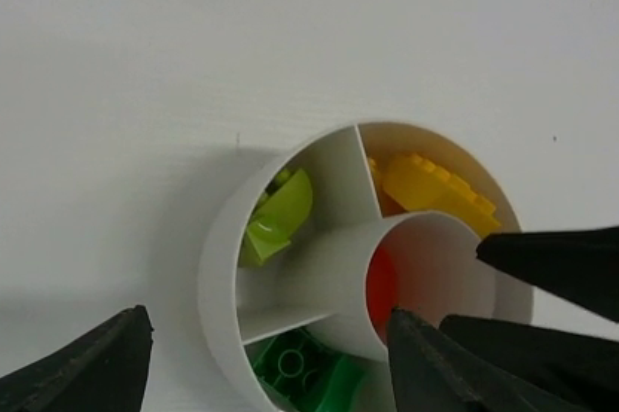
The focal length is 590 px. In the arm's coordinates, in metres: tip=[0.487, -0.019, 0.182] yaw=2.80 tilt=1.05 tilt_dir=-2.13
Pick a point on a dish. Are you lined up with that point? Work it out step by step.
Dish: at (220, 265)
Where the gripper would land if it went straight down: (164, 328)
Gap right in the picture ~ 0.011 m
Gap up in the picture ~ 0.025 m
Picture right, in the arm's axes = (cos(yaw), sin(yaw)) = (cos(2.80), sin(2.80)) = (-0.942, 0.335)
Picture up, in the arm's axes = (-sin(yaw), cos(yaw)) = (-0.335, -0.942)
Move = gap right * picture right + gap up * picture up = 0.011 * (-0.942, 0.335) + 0.025 * (-0.335, -0.942) = (-0.019, -0.020) m
Target = tip + move = (0.487, -0.019) + (-0.019, -0.020) = (0.468, -0.039) m
Length of the move = sqrt((-0.019)**2 + (-0.020)**2) = 0.028 m
Lined up (within 0.02 m)? 0.028 >= 0.02, so no
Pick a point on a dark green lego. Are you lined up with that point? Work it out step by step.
Dark green lego: at (311, 377)
Where the gripper would land if it went straight down: (164, 328)
Gap right in the picture ~ 0.065 m
Gap up in the picture ~ -0.025 m
Picture right, in the arm's axes = (cos(yaw), sin(yaw)) = (cos(2.80), sin(2.80)) = (-0.942, 0.335)
Picture up, in the arm's axes = (-sin(yaw), cos(yaw)) = (-0.335, -0.942)
Move = gap right * picture right + gap up * picture up = 0.065 * (-0.942, 0.335) + (-0.025) * (-0.335, -0.942) = (-0.053, 0.045) m
Target = tip + move = (0.487, -0.019) + (-0.053, 0.045) = (0.434, 0.026) m
Length of the move = sqrt((-0.053)**2 + 0.045**2) = 0.070 m
Lined up (within 0.02 m)? 0.070 >= 0.02, so no
